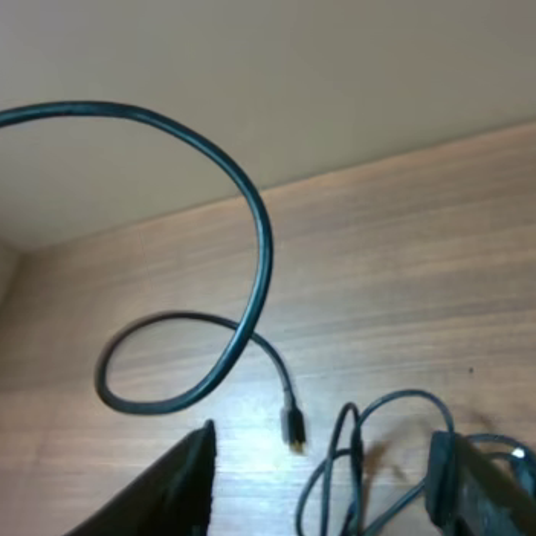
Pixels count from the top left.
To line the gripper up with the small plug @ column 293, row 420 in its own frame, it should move 3.6 cm to the left and 27.0 cm down.
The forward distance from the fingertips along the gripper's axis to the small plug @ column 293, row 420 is 32.1 cm.
